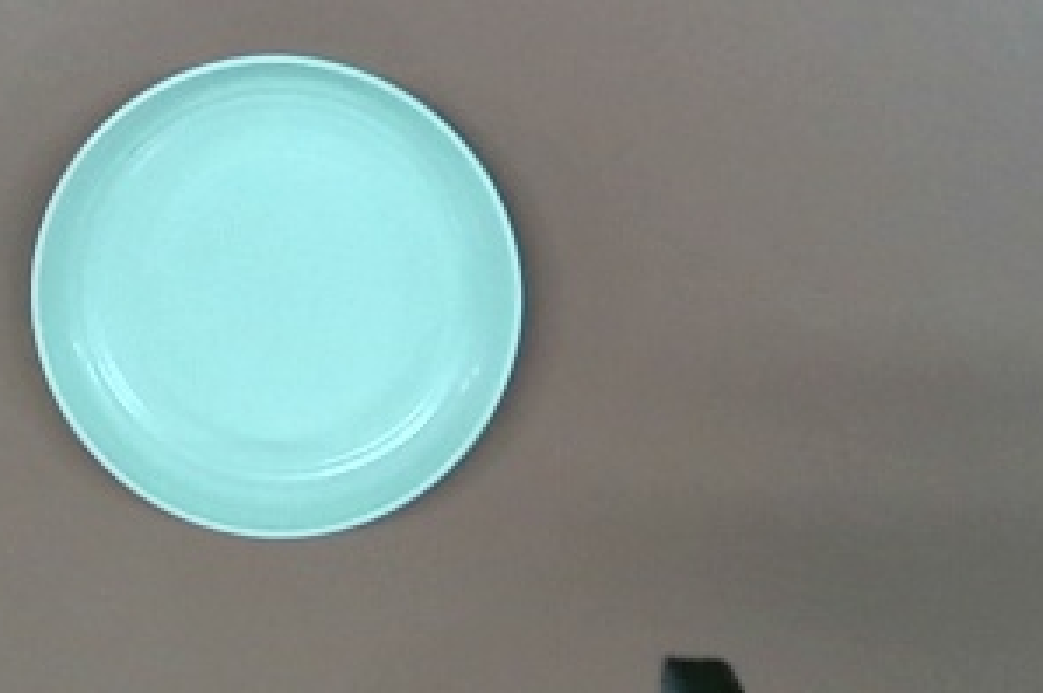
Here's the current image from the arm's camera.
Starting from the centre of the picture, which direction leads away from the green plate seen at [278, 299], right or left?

right

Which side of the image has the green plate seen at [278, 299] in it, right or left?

left

